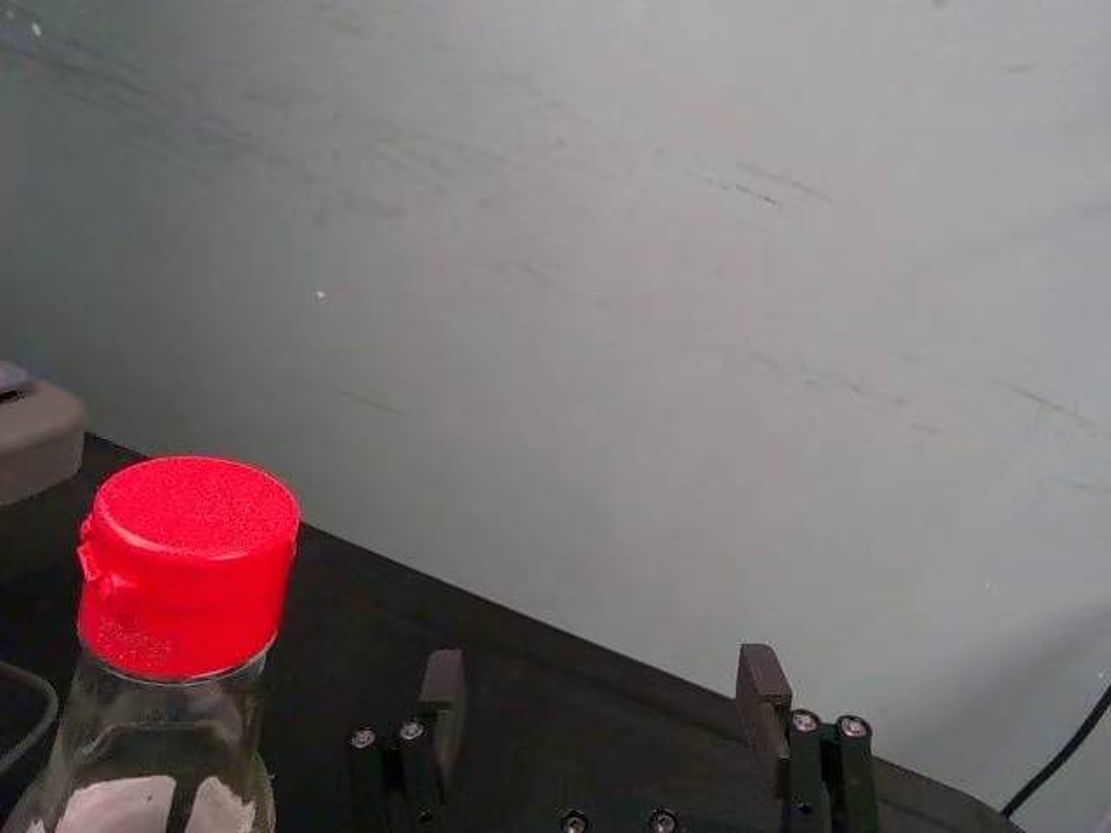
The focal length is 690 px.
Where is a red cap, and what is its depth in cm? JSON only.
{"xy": [186, 537], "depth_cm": 9.7}
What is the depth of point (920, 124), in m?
0.538
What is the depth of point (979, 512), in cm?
63.0
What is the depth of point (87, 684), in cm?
10.9
